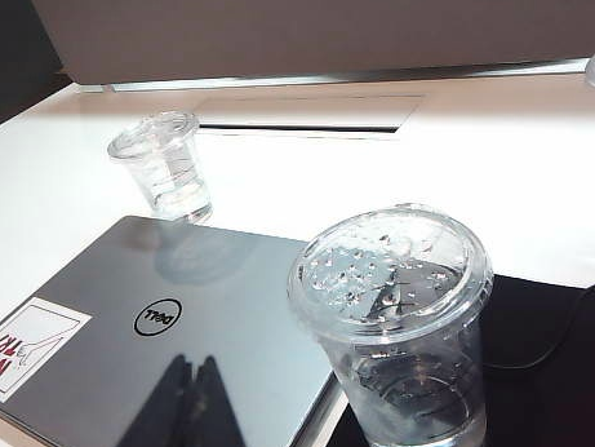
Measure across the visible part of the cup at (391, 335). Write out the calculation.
Actual size ~ 7.6 cm
Opposite edges: (314, 335), (479, 335)
Size in pixels = 479 - 314 = 165 px
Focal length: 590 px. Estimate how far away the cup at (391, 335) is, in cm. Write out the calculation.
Distance from the camera = focal length * actual size / size in pixels = 590 * 7.6 / 165 = 27.2 cm
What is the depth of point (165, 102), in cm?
101.4
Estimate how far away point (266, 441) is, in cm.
34.2
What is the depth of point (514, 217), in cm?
47.4
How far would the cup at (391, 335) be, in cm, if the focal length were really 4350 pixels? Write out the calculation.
Distance from the camera = focal length * actual size / size in pixels = 4350 * 7.6 / 165 = 200.4 cm
